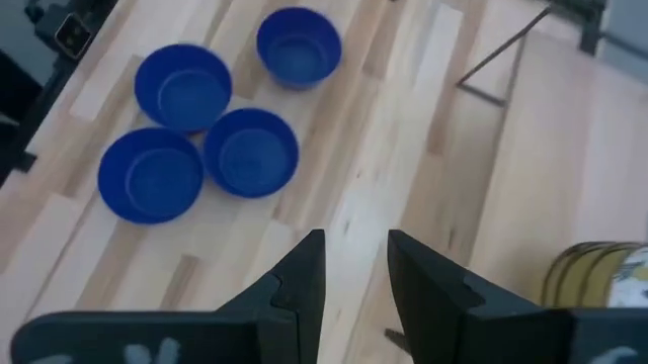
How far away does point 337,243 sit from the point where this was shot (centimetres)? 44 centimetres.
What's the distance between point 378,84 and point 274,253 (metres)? 0.30 metres.
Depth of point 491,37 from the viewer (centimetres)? 56 centimetres.
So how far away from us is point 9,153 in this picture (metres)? 0.39 metres.
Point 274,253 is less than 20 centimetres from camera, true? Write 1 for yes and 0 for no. 0
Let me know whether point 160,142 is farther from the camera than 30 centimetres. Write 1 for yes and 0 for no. 1
